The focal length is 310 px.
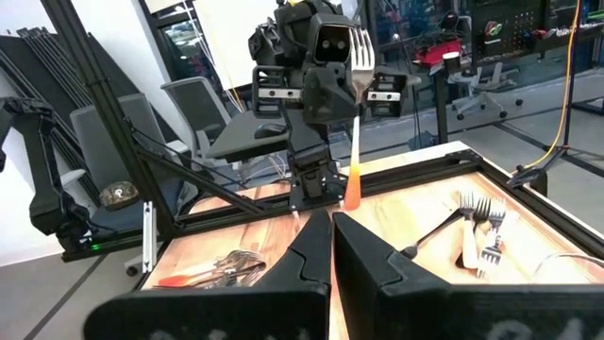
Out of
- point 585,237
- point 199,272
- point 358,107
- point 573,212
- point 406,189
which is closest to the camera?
point 358,107

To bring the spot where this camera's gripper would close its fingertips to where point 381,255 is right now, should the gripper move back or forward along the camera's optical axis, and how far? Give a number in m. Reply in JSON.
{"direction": "back", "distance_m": 0.038}

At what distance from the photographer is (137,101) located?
71.12 inches

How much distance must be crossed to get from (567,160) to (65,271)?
3856mm

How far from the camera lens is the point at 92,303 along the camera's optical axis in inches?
76.05

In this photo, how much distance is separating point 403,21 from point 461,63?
4.769ft

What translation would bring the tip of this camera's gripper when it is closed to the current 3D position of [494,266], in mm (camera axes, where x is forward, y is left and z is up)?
(316, -251, -118)

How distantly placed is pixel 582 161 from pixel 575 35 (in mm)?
838

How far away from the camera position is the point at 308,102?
334 mm

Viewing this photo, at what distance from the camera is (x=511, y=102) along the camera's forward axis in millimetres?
3291

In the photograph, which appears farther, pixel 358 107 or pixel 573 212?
pixel 573 212

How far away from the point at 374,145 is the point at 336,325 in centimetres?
287.0

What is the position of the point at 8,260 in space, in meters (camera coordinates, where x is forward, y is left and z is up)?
(2.622, 2.589, -0.784)

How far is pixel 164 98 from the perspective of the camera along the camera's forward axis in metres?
3.28

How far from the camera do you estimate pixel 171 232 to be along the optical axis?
72.0 centimetres

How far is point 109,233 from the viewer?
0.78 meters

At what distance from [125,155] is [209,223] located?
23.3 cm

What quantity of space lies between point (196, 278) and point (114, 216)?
146.5cm

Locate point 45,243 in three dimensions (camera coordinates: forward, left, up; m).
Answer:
(2.607, 2.263, -0.635)

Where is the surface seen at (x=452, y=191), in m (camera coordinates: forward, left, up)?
(0.631, -0.299, -0.045)

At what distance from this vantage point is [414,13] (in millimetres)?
3281

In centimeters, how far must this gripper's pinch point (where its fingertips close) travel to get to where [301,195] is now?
60.4

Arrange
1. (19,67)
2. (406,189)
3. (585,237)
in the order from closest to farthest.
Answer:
(585,237) < (406,189) < (19,67)

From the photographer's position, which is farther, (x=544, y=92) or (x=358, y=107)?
(x=544, y=92)

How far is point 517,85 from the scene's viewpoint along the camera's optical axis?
3471 millimetres

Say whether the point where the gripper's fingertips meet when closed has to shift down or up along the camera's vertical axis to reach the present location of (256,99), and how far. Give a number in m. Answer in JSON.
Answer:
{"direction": "up", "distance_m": 0.096}

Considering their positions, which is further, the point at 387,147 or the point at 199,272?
the point at 387,147
